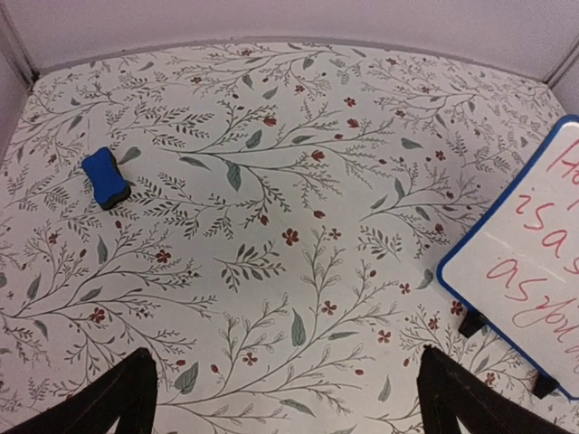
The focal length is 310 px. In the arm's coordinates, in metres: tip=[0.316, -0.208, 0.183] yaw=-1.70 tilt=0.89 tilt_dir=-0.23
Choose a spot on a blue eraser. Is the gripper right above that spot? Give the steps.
Blue eraser: pixel (106, 177)
Going straight down, the gripper lands at: (263, 356)
Offset right in the image ≈ -0.176 m
Offset up in the image ≈ 0.167 m
Image right, in the arm's axes = (cos(yaw), sin(yaw)) = (cos(-1.70), sin(-1.70)) = (-0.129, -0.992)
Image up, in the arm's axes = (-sin(yaw), cos(yaw)) = (0.992, -0.129)
Move = offset right × image right + offset up × image up = -0.176 × (-0.129, -0.992) + 0.167 × (0.992, -0.129) = (0.188, 0.153) m
New position = tip + move = (0.316, -0.208) + (0.188, 0.153) = (0.504, -0.055) m
Distance to move = √(0.188² + 0.153²) = 0.242 m
Lined up (within 0.02 m)? 0.242 ≥ 0.02, so no
